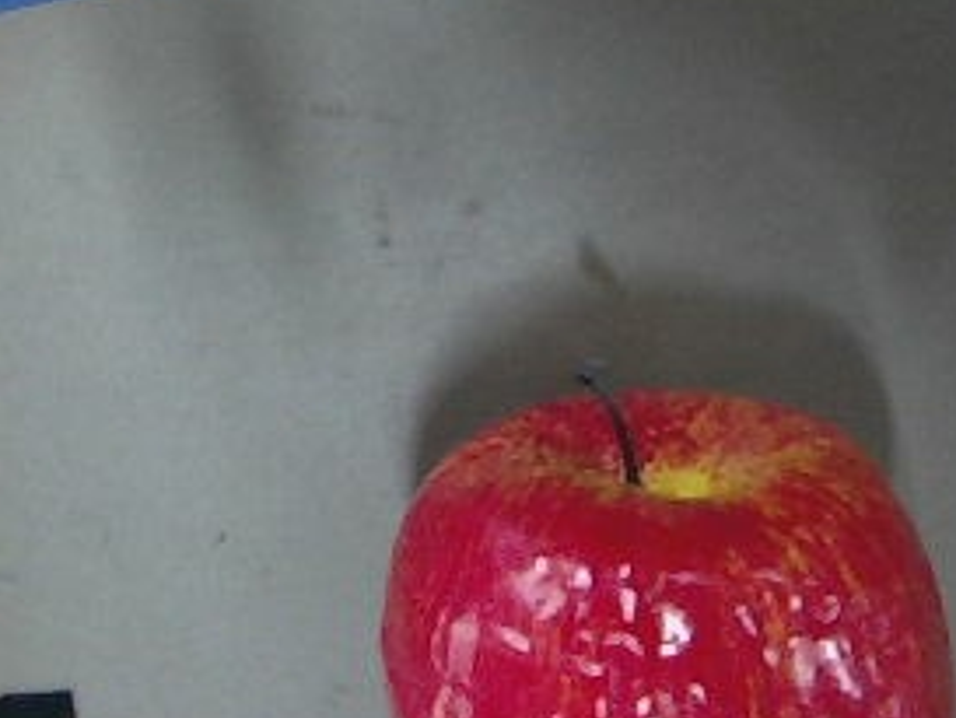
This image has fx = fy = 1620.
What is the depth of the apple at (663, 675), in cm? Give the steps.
True span ≈ 7.4 cm
Edge pixels: (386, 675), (950, 675)
Span in the image = 950 − 386 = 564 px
Depth = focal length × true span / span in the image = 1620 × 7.4 / 564 = 21.3 cm
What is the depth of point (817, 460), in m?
0.221
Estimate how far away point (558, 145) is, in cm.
25.1
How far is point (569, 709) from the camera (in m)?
0.200
